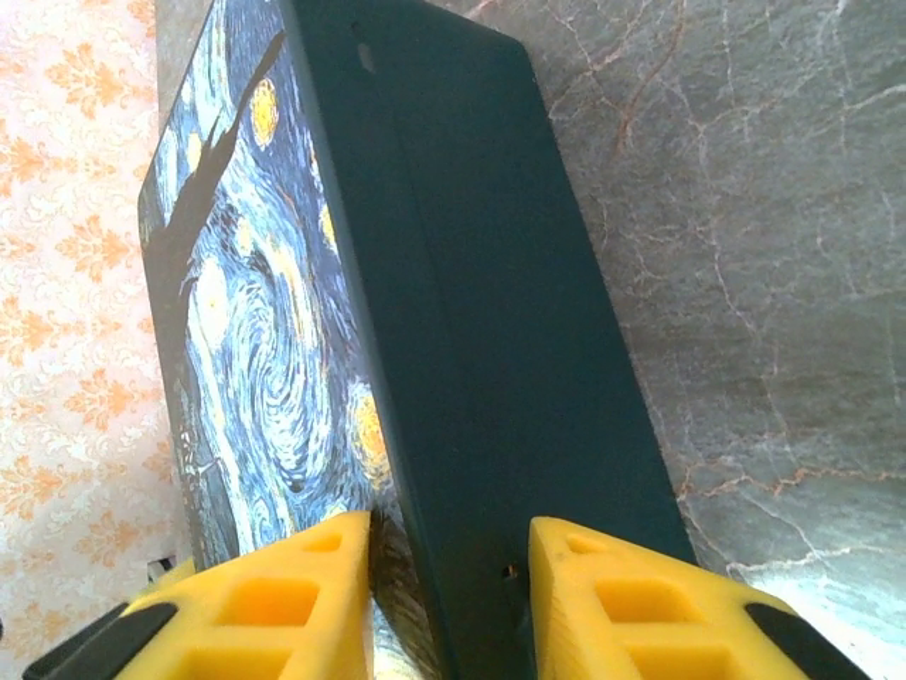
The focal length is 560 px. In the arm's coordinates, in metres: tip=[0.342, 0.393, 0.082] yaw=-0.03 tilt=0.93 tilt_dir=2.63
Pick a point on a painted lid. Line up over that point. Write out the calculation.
Painted lid: at (271, 356)
Spot straight below the gripper: (585, 496)
Offset right in the image ≈ -0.046 m
Offset up in the image ≈ 0.029 m
Image right, in the arm's axes = (cos(yaw), sin(yaw)) = (cos(-0.03), sin(-0.03)) = (1.000, -0.030)
Image up, in the arm's axes = (-sin(yaw), cos(yaw)) = (0.030, 1.000)
Move = offset right × image right + offset up × image up = -0.046 × (1.000, -0.030) + 0.029 × (0.030, 1.000) = (-0.045, 0.030) m
New position = tip + move = (0.342, 0.393) + (-0.045, 0.030) = (0.297, 0.423) m
Distance to move = √((-0.045)² + 0.030²) = 0.054 m
Already lined up (within 0.02 m)? 0.054 ≥ 0.02, so no
